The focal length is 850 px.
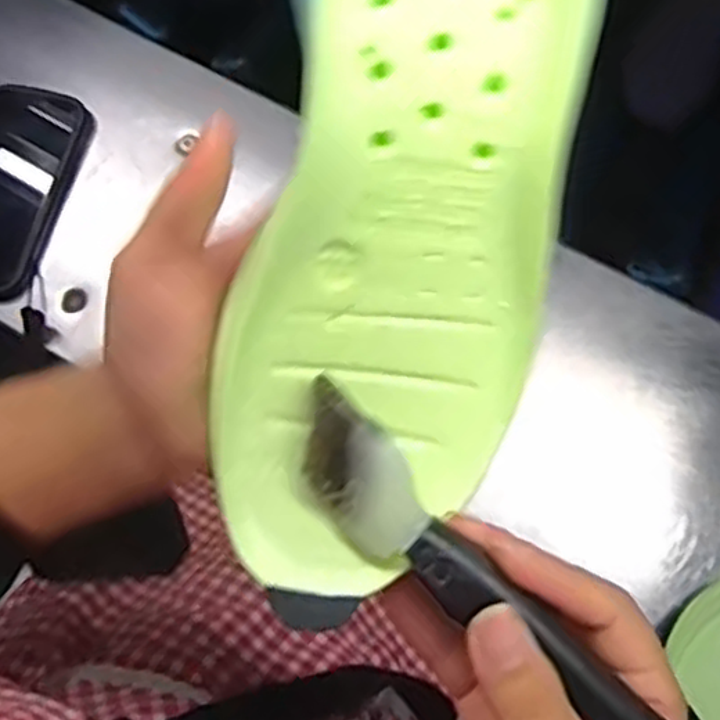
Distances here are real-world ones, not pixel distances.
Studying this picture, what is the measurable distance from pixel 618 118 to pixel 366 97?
44.9 cm

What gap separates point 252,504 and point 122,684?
22.3cm

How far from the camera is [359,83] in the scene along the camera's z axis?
0.226m

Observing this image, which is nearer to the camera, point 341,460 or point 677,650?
point 341,460

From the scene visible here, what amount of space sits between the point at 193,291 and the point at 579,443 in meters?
0.377

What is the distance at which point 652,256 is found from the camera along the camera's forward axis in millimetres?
652

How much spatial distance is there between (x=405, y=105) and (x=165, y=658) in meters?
0.342

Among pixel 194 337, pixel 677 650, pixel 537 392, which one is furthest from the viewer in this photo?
pixel 537 392

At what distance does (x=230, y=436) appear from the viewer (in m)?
0.267

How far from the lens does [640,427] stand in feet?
1.852

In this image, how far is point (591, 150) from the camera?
2.071 feet

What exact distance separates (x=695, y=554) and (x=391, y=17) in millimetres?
442

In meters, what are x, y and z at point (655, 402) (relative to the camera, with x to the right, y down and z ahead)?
(0.196, 0.025, 0.565)

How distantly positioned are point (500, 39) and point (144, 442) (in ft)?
0.552

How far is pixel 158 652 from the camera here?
1.553 feet

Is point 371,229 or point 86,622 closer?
point 371,229

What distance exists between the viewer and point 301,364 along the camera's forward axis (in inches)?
10.42

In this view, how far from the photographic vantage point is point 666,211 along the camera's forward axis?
0.639 metres

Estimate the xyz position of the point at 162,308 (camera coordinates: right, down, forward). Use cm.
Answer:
(-5.9, -1.7, 25.7)

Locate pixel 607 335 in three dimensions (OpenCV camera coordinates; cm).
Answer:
(17.0, -1.9, 57.9)

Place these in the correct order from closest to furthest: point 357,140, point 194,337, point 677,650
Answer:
point 357,140 < point 194,337 < point 677,650

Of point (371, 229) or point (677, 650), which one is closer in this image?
point (371, 229)

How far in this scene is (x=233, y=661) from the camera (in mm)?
476
